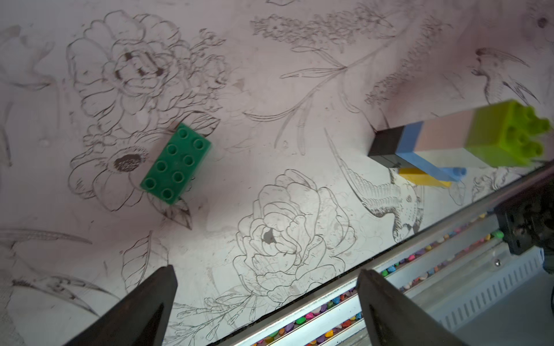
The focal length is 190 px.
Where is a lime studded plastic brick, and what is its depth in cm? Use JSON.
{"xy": [168, 177], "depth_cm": 16.7}
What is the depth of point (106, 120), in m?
0.17
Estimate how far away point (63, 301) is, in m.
0.17
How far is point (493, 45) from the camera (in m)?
0.28
